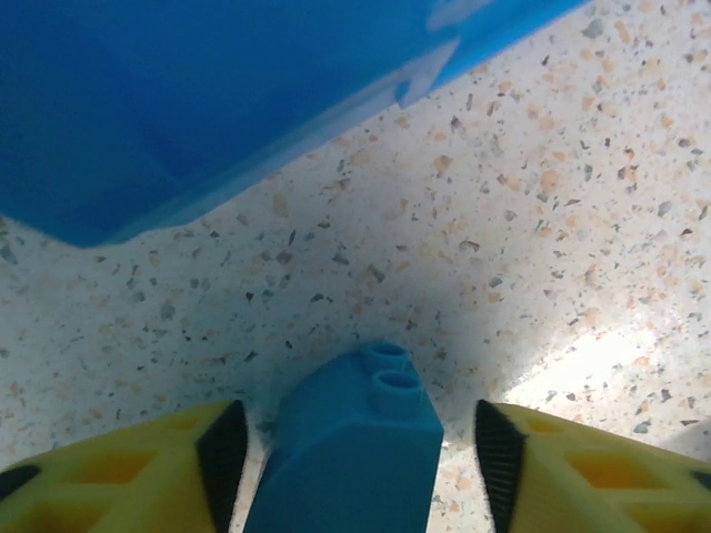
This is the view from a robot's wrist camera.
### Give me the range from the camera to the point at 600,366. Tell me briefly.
Looks like 0.104 m.

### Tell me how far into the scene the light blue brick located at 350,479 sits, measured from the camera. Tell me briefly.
It's 0.071 m away.

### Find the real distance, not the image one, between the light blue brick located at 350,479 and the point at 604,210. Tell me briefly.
~0.080 m

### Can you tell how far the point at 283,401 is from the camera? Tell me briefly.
About 0.102 m.

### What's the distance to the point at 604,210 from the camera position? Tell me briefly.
0.098 m from the camera.

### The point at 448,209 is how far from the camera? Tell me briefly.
0.097 m from the camera.

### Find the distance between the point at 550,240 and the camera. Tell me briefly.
0.099 m.

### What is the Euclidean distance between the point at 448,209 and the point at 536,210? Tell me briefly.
Just about 0.020 m.

